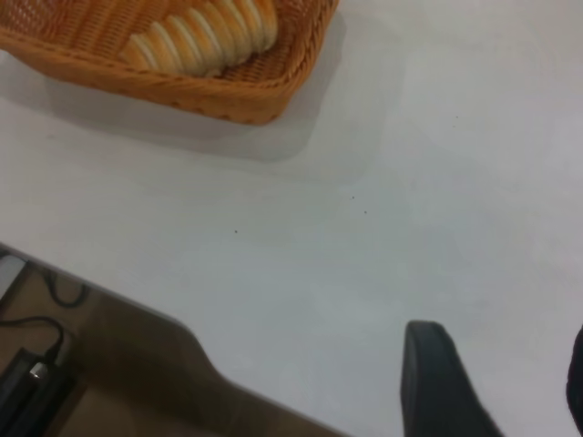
How far is the bread located at <205, 35> from me, looking through this camera? Answer in a sentence.
The bread located at <205, 35> has a depth from the camera of 46.5cm.

Find the depth of the basket located at <214, 98>. Answer in a sentence.
The scene depth at the basket located at <214, 98> is 42.7cm.

Which one's nearer, the point at <395, 65> or the point at <314, 326>? Answer in a sentence.
From the camera's viewpoint, the closer of the point at <395, 65> and the point at <314, 326> is the point at <314, 326>.

